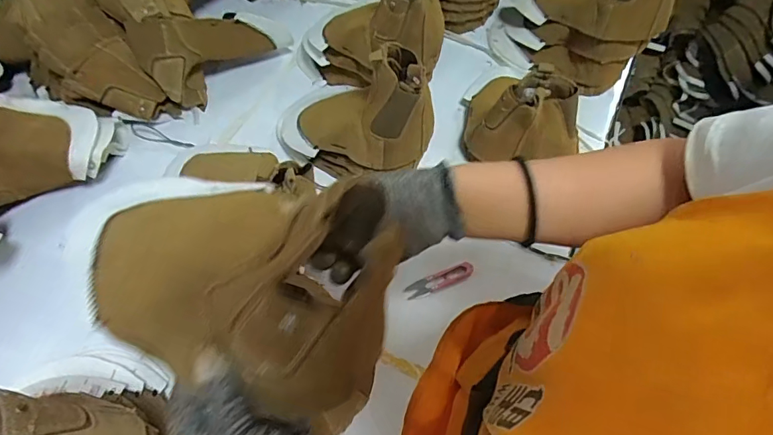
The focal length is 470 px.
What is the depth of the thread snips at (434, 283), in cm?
65.5
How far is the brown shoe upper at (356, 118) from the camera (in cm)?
67.9
